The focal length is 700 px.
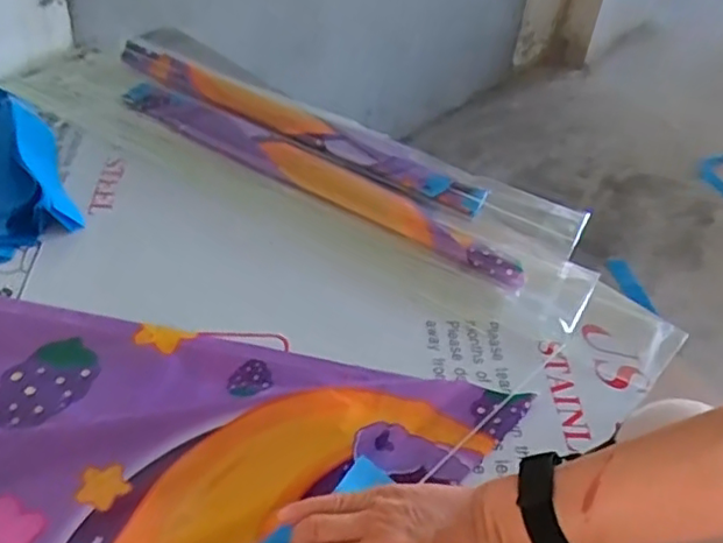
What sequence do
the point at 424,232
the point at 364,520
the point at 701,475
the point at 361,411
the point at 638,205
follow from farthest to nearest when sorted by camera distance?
the point at 638,205
the point at 424,232
the point at 361,411
the point at 364,520
the point at 701,475

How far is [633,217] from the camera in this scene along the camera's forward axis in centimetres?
142.8

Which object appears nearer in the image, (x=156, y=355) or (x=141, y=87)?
(x=156, y=355)

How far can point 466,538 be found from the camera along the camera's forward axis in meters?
0.419

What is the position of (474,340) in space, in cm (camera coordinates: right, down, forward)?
(10.1, 6.2, 62.0)

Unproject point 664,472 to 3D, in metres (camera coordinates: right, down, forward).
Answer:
(0.156, 0.104, 0.359)

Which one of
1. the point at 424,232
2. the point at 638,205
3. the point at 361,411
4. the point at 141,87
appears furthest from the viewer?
the point at 638,205

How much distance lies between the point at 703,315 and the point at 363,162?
0.877 metres

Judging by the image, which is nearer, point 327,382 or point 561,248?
point 327,382

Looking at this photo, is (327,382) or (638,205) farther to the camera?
(638,205)

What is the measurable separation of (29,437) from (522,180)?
119.4 cm

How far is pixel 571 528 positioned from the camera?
0.394 m

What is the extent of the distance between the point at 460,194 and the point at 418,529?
1.354ft

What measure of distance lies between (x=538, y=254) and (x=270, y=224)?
0.882 ft

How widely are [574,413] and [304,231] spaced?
0.312m

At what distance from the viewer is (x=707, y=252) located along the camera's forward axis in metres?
1.403

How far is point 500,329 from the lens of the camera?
2.052ft

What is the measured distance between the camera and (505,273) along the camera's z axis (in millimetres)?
665

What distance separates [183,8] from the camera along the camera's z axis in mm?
1766

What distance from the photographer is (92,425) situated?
0.529 meters

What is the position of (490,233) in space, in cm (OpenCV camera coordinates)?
(13.1, -3.9, 70.8)

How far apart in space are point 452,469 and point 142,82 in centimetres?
61.2

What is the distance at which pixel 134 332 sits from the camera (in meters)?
0.595
